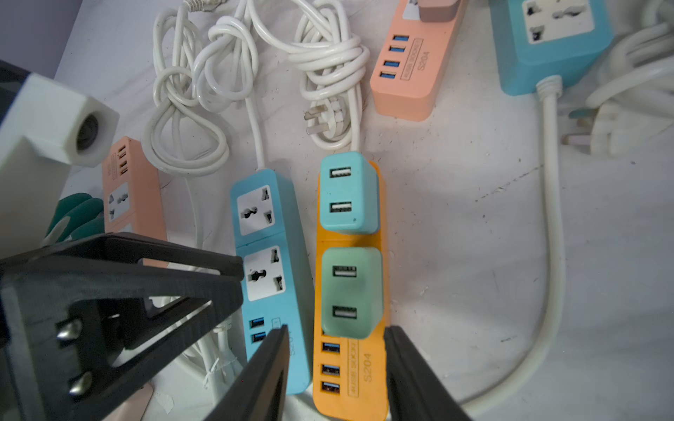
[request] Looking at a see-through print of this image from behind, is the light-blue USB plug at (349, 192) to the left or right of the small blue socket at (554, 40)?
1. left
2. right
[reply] 2
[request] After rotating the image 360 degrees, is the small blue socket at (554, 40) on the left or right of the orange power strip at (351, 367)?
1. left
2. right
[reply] 2
